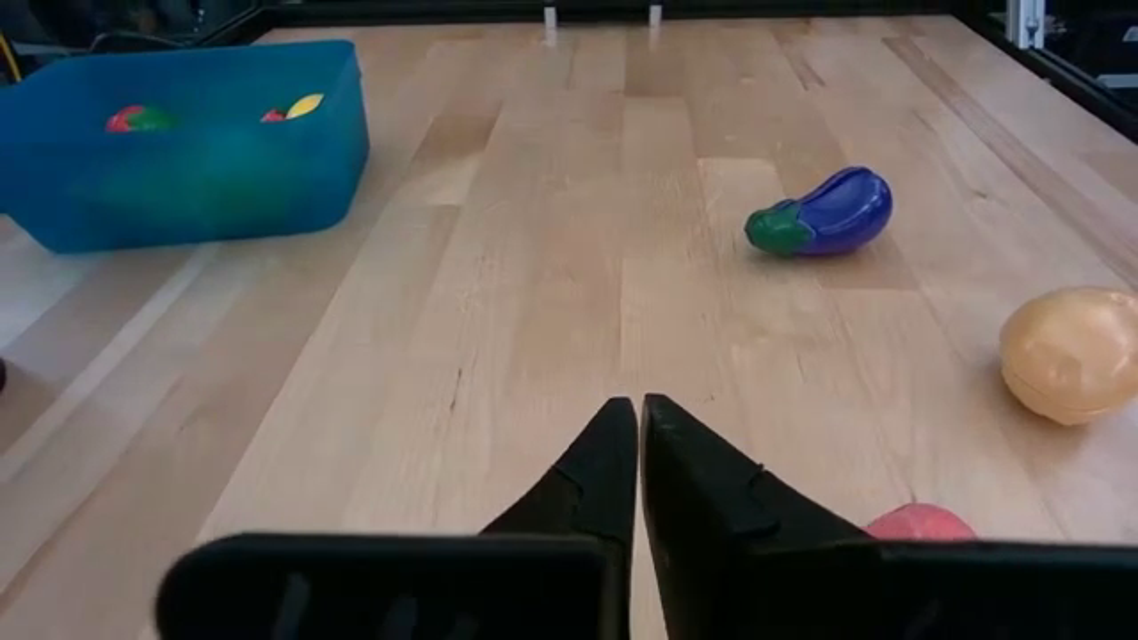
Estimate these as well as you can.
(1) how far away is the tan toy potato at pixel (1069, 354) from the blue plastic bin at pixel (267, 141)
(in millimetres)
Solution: Just about 342 millimetres.
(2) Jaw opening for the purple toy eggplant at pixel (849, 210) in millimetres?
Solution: 30 millimetres or so.
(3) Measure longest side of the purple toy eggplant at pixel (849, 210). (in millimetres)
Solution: close to 66 millimetres
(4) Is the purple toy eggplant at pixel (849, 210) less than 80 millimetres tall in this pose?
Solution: yes
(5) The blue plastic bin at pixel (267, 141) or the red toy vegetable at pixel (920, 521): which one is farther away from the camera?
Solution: The more distant is the blue plastic bin.
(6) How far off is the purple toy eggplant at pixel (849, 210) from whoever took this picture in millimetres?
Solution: It's 267 millimetres away.
